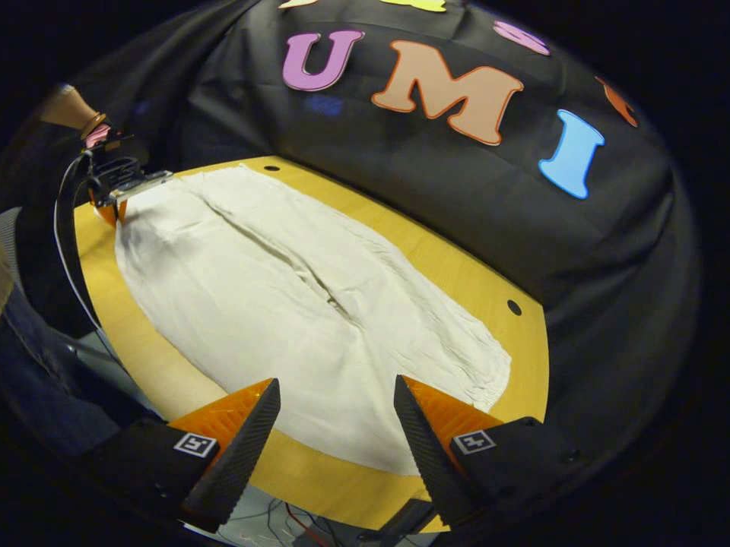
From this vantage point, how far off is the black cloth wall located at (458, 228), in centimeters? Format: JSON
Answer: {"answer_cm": 63.3}
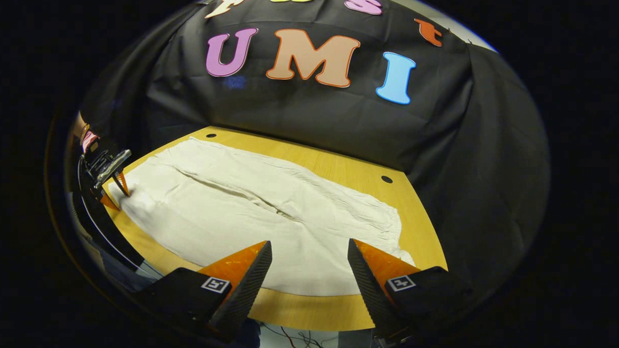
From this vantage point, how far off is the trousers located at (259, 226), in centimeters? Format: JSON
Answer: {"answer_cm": 29.3}
